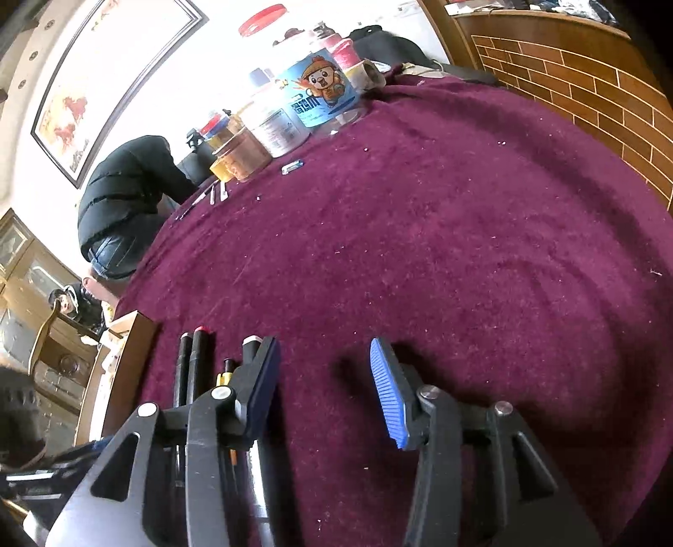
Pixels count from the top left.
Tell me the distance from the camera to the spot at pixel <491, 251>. 121 millimeters
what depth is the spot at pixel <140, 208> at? 824 millimeters
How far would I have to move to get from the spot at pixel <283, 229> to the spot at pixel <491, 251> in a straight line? 192 millimeters
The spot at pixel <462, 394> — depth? 92 millimeters
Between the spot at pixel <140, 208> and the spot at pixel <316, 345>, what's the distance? 1037 millimeters
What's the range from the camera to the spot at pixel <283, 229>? 255 millimeters
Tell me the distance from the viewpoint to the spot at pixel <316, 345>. 152 millimeters
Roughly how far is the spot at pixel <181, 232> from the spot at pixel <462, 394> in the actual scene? 586 millimeters
